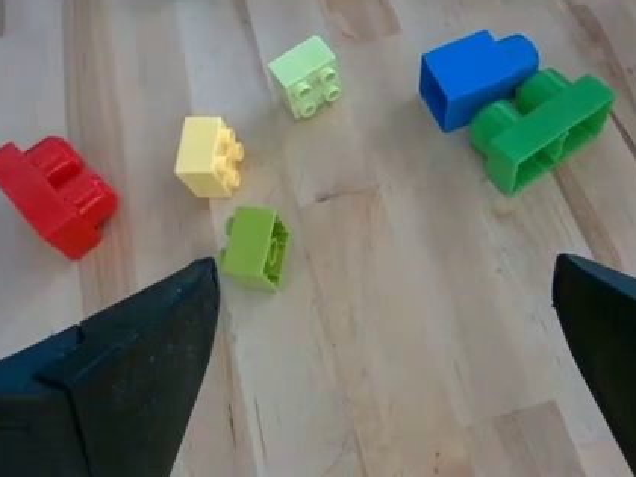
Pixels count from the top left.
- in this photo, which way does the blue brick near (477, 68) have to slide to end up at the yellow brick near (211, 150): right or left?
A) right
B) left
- B
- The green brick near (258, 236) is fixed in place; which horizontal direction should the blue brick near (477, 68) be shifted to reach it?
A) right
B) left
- B
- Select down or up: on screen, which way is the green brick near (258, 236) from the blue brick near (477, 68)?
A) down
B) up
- A
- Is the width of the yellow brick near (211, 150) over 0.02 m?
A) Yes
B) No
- A
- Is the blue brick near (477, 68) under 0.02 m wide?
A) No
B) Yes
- A
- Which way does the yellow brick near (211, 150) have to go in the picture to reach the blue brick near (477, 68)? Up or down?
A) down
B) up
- B
